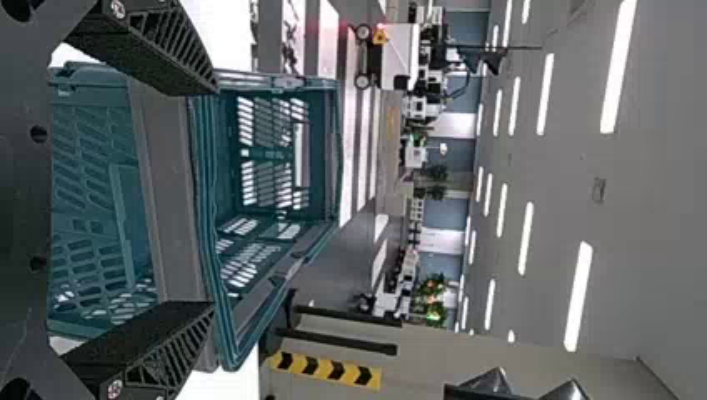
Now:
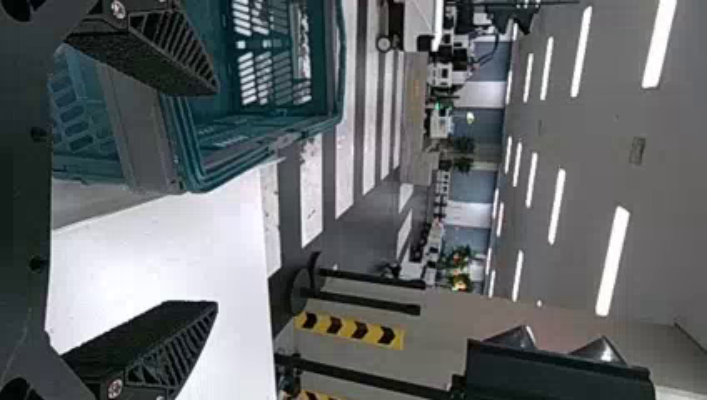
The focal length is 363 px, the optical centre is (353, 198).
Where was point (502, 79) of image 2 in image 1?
[474, 111]
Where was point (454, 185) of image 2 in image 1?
[428, 212]
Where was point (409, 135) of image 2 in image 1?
[384, 168]
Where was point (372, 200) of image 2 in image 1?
[348, 232]
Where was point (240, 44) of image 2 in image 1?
[244, 152]
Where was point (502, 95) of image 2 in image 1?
[474, 127]
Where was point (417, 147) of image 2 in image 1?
[392, 178]
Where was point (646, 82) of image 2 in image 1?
[603, 128]
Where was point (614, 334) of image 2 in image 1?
[582, 370]
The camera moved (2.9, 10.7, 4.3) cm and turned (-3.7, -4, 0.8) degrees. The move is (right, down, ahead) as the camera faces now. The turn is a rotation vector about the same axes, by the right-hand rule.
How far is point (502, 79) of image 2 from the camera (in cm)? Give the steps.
Match in image 1: (474, 111)
Lens distortion: small
With the camera's turn undone = (474, 111) rotated by (3.7, 4, -0.8) degrees = (504, 81)
Disparity in x = 504 - 502 = 2 px, too small to triangulate
Estimated depth ≈ 1179.4 cm
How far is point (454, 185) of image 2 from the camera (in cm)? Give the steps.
Match in image 1: (428, 212)
Lens distortion: small
With the camera's turn undone = (428, 212) rotated by (3.7, 4, -0.8) degrees = (455, 187)
Disparity in y = 187 - 185 = 2 px, too small to triangulate
Estimated depth ≈ 1276.9 cm
